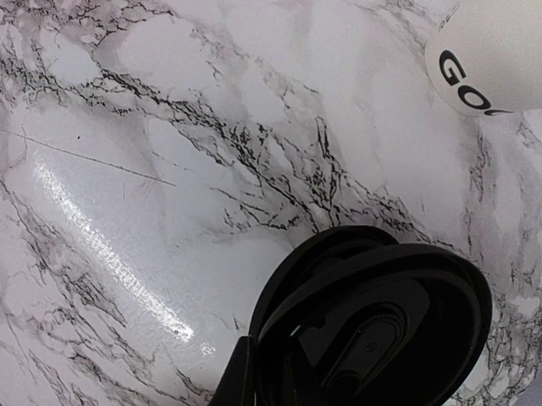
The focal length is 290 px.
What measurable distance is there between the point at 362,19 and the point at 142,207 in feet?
0.528

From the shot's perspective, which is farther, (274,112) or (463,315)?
(274,112)

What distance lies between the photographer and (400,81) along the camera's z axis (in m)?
0.141

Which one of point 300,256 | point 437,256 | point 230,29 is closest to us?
point 437,256

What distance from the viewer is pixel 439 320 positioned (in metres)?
0.093

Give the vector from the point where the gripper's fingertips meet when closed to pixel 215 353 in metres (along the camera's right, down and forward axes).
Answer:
(-0.028, 0.033, 0.052)

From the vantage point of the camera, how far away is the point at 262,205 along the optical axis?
14.3cm

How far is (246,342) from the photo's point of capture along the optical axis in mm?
85

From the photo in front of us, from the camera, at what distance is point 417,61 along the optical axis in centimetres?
14.1

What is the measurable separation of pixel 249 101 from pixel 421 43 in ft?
0.365

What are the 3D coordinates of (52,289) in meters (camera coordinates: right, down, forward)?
(-0.133, 0.056, 0.144)

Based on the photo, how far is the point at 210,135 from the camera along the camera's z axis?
14.2cm

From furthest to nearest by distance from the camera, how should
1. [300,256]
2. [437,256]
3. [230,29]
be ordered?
1. [230,29]
2. [300,256]
3. [437,256]

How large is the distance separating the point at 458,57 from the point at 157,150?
158 millimetres

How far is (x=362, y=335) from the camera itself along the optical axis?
94 millimetres

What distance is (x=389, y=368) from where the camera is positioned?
103 millimetres

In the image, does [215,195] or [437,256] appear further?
[215,195]

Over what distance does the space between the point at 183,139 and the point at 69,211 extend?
0.263 feet

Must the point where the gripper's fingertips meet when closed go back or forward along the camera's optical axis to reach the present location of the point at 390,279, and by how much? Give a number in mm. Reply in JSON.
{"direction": "back", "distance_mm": 18}

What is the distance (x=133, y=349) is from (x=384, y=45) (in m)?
0.228

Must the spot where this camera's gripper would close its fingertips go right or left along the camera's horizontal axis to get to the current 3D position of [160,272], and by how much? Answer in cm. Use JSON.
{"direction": "left", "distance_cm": 5.5}

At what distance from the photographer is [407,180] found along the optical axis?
143mm

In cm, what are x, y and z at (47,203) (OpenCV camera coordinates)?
(-13.0, 0.1, 14.3)

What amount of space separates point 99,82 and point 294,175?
123 millimetres

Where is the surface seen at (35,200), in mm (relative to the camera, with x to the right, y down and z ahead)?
(-141, -1, 143)

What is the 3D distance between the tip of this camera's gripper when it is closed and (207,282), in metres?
0.060
